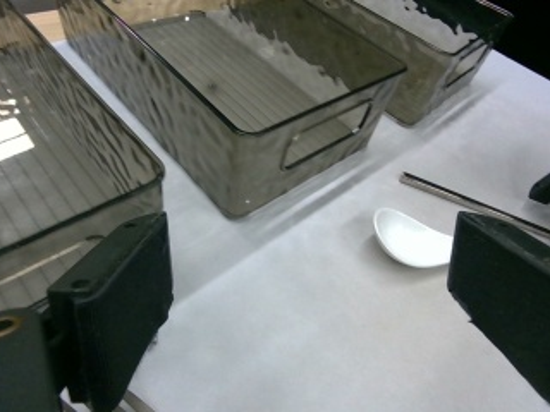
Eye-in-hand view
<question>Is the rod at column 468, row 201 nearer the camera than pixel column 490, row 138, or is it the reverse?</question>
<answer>The rod at column 468, row 201</answer>
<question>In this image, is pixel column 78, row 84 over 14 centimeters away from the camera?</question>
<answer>Yes</answer>
